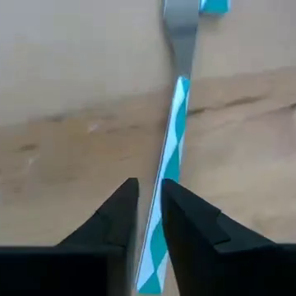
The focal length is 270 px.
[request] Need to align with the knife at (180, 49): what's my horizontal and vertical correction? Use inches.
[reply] right by 0.7, up by 2.1
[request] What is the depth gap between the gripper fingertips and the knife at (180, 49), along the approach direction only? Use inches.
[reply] 2.3
